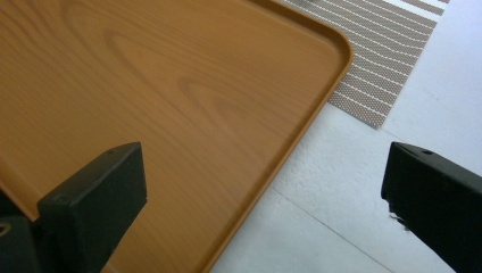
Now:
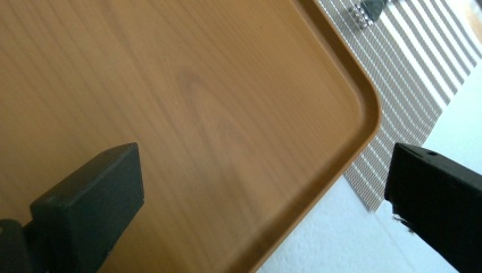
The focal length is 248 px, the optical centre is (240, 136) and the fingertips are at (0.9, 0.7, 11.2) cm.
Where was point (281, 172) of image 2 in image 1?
[273, 120]
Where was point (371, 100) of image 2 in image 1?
[340, 41]
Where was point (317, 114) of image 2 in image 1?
[294, 70]
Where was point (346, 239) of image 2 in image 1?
[358, 157]
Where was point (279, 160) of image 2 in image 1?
[269, 112]
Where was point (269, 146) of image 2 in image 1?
[258, 104]
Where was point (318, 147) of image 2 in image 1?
[303, 92]
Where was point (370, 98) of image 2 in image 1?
[338, 40]
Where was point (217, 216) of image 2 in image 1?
[230, 163]
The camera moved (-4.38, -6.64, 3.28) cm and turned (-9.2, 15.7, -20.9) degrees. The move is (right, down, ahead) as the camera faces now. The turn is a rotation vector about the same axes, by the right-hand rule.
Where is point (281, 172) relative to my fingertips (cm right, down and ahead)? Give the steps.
Same point in image 1: (273, 120)
Lens distortion: small
Without the rotation = (273, 120) rotated by (9.2, -15.7, 20.9) degrees = (217, 81)
Parallax in y = 81 - 172 = -91 px
Pixels from centre = 81 - 136 = -55 px
Depth = (focal length * move down - pixels from centre * move ahead) / parallax = (248 * (-6.64) - (-55) * 3.28) / (-91) = (-1646.72 - (-180.4)) / (-91) = -1466.32 / (-91) = 16.1 cm
Right of the camera = (x - centre x) * depth / focal length = (281 - 240) * 16.1 / 248 = 2.7 cm
Down from the camera = (y - centre y) * depth / focal length = (172 - 136) * 16.1 / 248 = 2.3 cm
Offset = (right, down, depth) - fingertips = (2.7, 2.3, 16.1) - (0.9, 0.7, 11.2) = (1.8, 1.6, 4.9) cm
Would the fingertips close on that exact spot? no
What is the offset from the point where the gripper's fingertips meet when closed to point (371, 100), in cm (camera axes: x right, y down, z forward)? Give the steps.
Same point in image 1: (340, 41)
Lens distortion: small
Without the rotation = (340, 41) rotated by (9.2, -15.7, 20.9) degrees = (305, 34)
Parallax in x = 305 - 371 = -66 px
Pixels from centre = 305 - 240 = 65 px
Depth = (focal length * move right - pixels from centre * move ahead) / parallax = (248 * (-4.38) - 65 * 3.28) / (-66) = (-1086.24 - 213.2) / (-66) = -1299.44 / (-66) = 19.7 cm
Right of the camera = (x - centre x) * depth / focal length = (371 - 240) * 19.7 / 248 = 10.4 cm
Down from the camera = (y - centre y) * depth / focal length = (100 - 136) * 19.7 / 248 = -2.9 cm
Offset = (right, down, depth) - fingertips = (10.4, -2.9, 19.7) - (0.9, 0.7, 11.2) = (9.5, -3.6, 8.5) cm
Would the fingertips close on that exact spot? no
